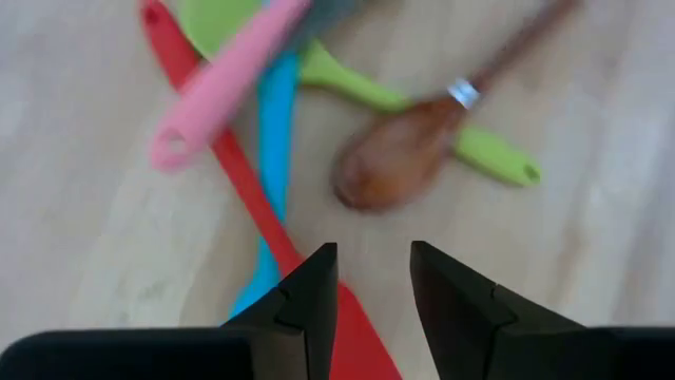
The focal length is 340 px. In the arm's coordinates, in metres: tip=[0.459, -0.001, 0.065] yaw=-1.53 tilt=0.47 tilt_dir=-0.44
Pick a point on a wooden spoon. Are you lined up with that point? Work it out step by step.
Wooden spoon: at (390, 163)
Spot straight below the gripper: (330, 239)
Gap right in the image ≈ 0.022 m
Gap up in the image ≈ 0.036 m
Image right, in the arm's axes = (cos(yaw), sin(yaw)) = (cos(-1.53), sin(-1.53)) = (0.041, -0.999)
Image up, in the arm's axes = (-sin(yaw), cos(yaw)) = (0.999, 0.041)
Move = gap right × image right + gap up × image up = 0.022 × (0.041, -0.999) + 0.036 × (0.999, 0.041) = (0.037, -0.021) m
New position = tip + move = (0.459, -0.001) + (0.037, -0.021) = (0.496, -0.022) m
Length of the move = √(0.037² + (-0.021)²) = 0.043 m
Lined up (within 0.02 m)? 0.043 ≥ 0.02, so no
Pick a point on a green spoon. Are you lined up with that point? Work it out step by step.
Green spoon: at (212, 19)
Spot straight below the gripper: (330, 239)
Gap right in the image ≈ -0.058 m
Gap up in the image ≈ 0.101 m
Image right, in the arm's axes = (cos(yaw), sin(yaw)) = (cos(-1.53), sin(-1.53)) = (0.041, -0.999)
Image up, in the arm's axes = (-sin(yaw), cos(yaw)) = (0.999, 0.041)
Move = gap right × image right + gap up × image up = -0.058 × (0.041, -0.999) + 0.101 × (0.999, 0.041) = (0.099, 0.062) m
New position = tip + move = (0.459, -0.001) + (0.099, 0.062) = (0.558, 0.061) m
Length of the move = √(0.099² + 0.062²) = 0.117 m
Lined up (within 0.02 m)? 0.117 ≥ 0.02, so no
